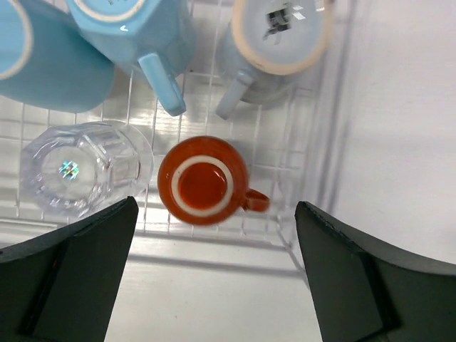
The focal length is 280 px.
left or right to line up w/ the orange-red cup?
left

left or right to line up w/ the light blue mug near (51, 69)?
left

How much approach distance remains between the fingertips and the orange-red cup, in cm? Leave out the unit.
6.3

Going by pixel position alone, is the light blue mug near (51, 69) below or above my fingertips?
above

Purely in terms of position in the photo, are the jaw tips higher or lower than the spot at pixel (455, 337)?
higher

